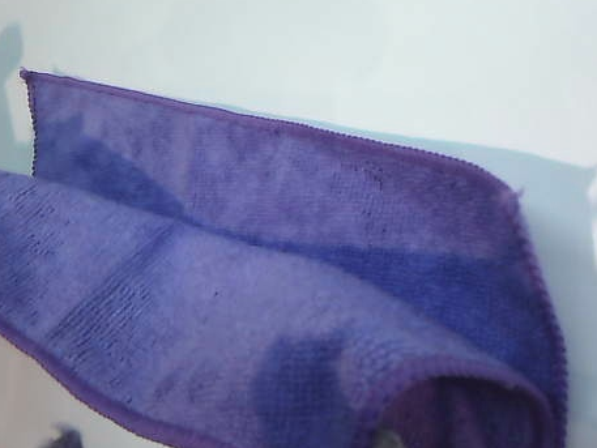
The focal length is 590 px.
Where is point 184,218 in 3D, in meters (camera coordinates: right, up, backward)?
(-0.047, 0.002, -0.246)

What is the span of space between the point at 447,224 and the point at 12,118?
0.984ft

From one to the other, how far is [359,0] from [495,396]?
0.417ft

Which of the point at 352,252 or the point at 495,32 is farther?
the point at 352,252

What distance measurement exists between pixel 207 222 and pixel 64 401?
158 millimetres

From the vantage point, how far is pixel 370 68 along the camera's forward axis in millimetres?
191

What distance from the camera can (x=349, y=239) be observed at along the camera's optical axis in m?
0.19

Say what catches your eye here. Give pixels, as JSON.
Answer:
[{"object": "cloth", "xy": [252, 240]}]

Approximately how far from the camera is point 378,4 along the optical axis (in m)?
0.19

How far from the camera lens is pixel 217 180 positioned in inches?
9.25

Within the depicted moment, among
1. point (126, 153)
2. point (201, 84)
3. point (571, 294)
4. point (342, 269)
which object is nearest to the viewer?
point (571, 294)

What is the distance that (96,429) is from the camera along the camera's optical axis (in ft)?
0.99

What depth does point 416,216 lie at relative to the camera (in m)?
0.18

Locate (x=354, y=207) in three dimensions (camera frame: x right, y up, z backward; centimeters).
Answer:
(1.8, 0.6, -19.2)

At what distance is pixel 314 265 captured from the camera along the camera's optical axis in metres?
0.18

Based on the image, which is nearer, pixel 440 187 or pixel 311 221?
pixel 440 187

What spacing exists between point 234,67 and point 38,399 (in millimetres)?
233

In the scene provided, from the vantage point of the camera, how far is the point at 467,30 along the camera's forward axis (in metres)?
0.17
